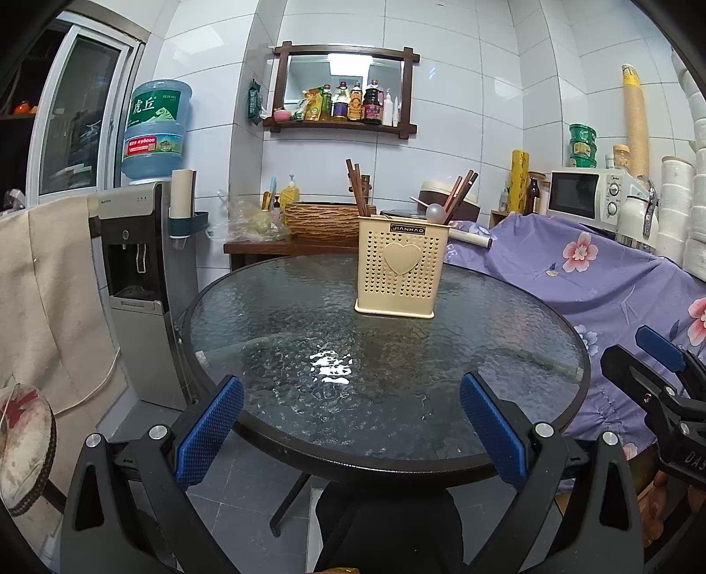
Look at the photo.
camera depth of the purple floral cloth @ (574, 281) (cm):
67.0
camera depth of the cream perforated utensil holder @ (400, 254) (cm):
40.4
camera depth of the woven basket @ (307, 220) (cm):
96.6
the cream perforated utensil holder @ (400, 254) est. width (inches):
5.2
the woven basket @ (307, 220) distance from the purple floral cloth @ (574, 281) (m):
0.974
